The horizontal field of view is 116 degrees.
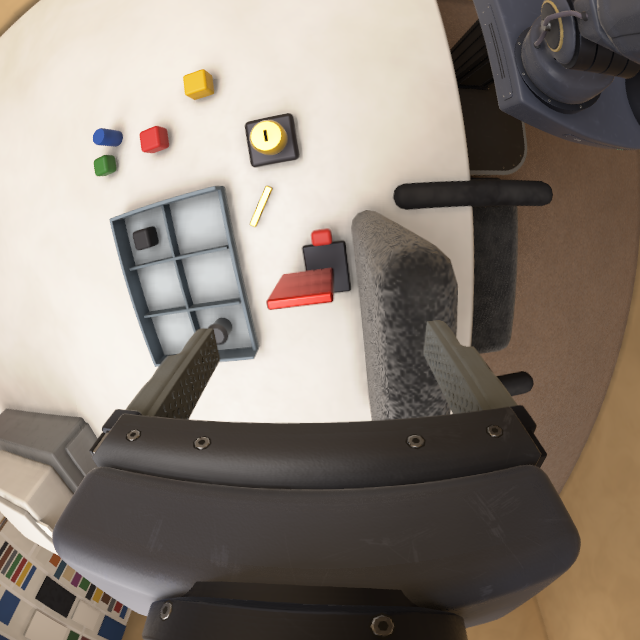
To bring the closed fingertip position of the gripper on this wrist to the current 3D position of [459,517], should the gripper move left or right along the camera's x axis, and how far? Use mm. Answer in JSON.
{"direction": "right", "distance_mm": 26}

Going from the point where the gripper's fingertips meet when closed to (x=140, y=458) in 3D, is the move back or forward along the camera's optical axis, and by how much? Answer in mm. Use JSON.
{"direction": "back", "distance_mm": 101}

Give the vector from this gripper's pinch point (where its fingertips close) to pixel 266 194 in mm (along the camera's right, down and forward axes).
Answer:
(-107, -263, 432)

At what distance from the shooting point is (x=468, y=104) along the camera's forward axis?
34.48 inches

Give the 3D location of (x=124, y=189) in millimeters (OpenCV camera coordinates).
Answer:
(-459, -306, 601)

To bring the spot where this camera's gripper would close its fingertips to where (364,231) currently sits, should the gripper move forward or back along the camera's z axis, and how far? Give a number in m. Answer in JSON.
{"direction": "forward", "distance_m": 0.241}

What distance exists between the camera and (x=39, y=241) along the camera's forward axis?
0.653 metres

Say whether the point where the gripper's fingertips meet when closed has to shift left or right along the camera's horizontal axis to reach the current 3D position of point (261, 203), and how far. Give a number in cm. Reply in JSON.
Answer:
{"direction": "left", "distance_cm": 11.8}

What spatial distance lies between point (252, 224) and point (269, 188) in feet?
0.270

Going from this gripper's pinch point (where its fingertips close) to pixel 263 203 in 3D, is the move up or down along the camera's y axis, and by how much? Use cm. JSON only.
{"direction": "up", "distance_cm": 24.6}

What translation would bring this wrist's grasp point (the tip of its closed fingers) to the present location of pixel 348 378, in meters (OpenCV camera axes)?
(0.070, 0.132, 0.604)

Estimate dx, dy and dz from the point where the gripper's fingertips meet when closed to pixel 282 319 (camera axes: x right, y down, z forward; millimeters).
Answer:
(-85, -12, 549)

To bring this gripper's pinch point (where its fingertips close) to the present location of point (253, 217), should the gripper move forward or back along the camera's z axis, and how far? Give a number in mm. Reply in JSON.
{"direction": "forward", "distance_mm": 451}

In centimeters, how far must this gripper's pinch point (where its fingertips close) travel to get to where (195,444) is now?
10.2

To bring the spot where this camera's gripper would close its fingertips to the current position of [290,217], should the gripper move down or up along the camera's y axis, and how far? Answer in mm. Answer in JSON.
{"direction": "up", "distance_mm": 221}

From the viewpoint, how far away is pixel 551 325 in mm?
1460

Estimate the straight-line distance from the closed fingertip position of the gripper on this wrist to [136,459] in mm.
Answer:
113

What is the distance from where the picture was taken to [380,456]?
64 mm
